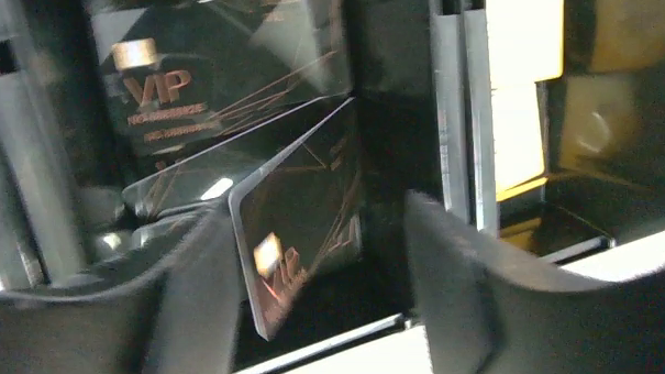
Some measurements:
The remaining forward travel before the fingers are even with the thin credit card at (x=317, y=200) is 1.6 cm.
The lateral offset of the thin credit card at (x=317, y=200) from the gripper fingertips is 0.5 cm to the left.
